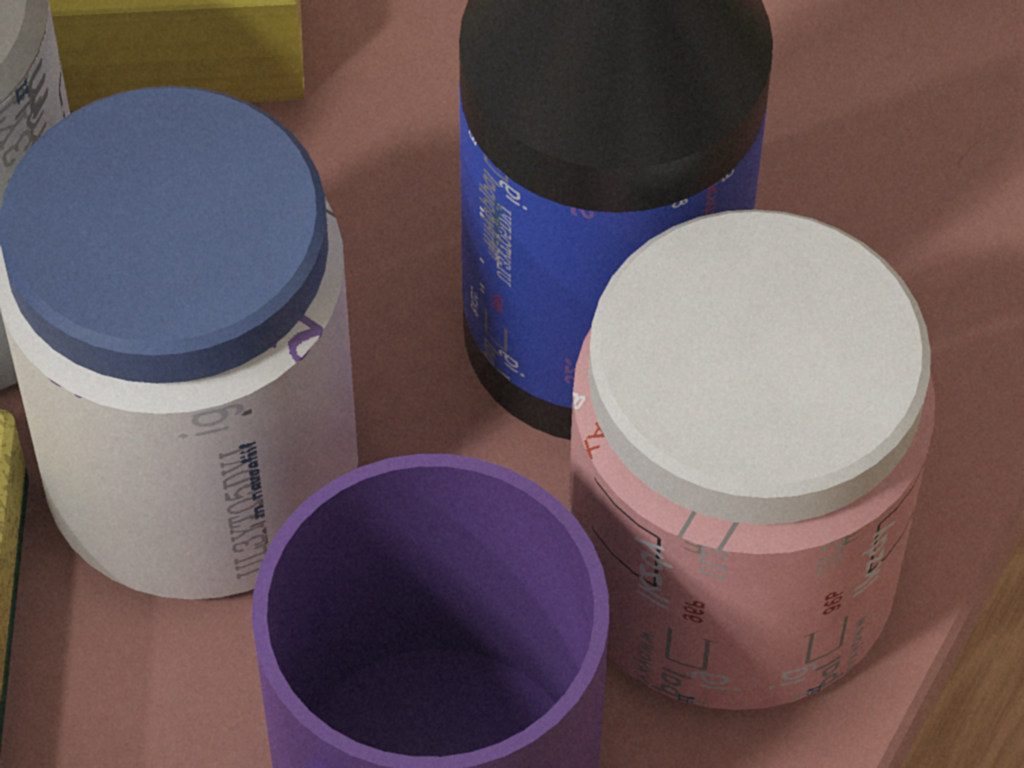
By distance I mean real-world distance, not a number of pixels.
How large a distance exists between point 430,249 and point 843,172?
0.349 feet

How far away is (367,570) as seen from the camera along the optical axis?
682mm

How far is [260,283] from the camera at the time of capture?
2.130ft

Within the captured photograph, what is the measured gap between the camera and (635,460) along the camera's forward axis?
0.647m

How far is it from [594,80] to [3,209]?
12.6 centimetres

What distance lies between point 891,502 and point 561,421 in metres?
0.116

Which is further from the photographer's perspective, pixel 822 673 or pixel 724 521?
pixel 822 673

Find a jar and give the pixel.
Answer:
(177, 334)

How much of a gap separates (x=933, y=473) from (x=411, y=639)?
133 mm

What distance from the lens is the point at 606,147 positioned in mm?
658

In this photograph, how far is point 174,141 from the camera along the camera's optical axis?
66.8cm

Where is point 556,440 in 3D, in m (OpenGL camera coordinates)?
(0.011, -0.013, -0.756)

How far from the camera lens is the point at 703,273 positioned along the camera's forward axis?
2.172ft

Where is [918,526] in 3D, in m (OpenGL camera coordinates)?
(0.096, -0.034, -0.744)

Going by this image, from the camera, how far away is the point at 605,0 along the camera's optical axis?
64.4 cm

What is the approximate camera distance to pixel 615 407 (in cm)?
64.6

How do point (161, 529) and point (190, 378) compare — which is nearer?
point (190, 378)

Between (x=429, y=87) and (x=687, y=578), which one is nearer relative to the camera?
(x=687, y=578)
